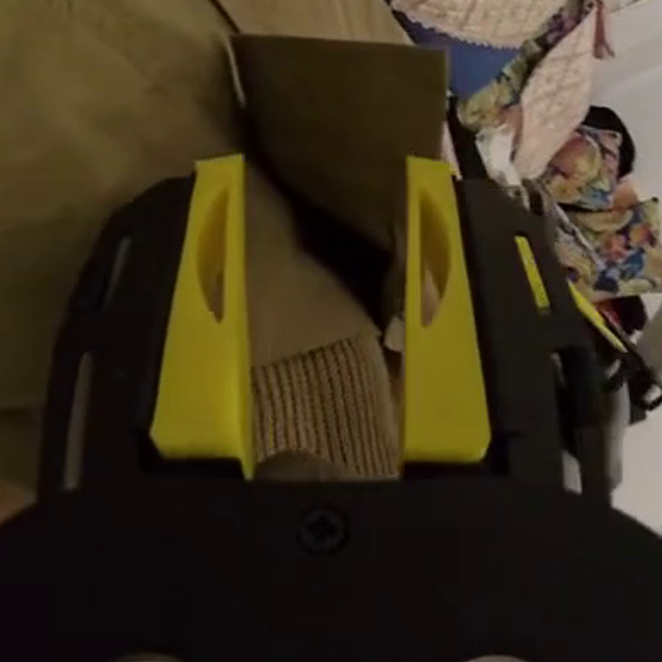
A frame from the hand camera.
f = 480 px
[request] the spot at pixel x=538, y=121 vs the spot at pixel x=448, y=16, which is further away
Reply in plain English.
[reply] Comparing how far the spot at pixel x=538, y=121 and the spot at pixel x=448, y=16 are from the camera, the farther is the spot at pixel x=538, y=121.
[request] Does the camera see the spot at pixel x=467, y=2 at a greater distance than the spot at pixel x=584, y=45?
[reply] no
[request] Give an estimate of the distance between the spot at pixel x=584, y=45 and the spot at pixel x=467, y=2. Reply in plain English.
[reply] The distance separating the spot at pixel x=584, y=45 and the spot at pixel x=467, y=2 is roughly 186 centimetres.
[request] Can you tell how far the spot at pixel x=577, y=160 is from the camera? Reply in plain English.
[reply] From the viewpoint of this photo, the spot at pixel x=577, y=160 is 463 centimetres away.
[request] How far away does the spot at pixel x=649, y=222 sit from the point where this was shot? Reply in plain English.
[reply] The range from the camera to the spot at pixel x=649, y=222 is 466 centimetres.
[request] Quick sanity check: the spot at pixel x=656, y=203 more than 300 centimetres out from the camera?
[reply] yes
